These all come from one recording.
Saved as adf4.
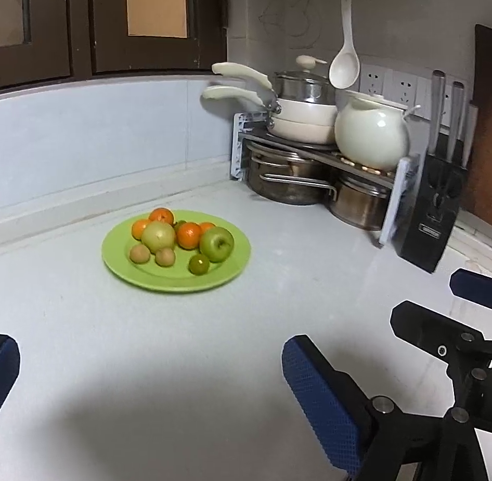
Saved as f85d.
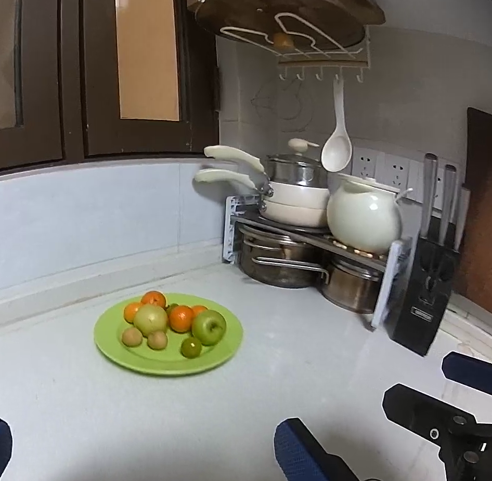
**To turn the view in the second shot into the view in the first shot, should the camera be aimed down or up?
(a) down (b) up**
a

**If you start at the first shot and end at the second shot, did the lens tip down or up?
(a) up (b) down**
a

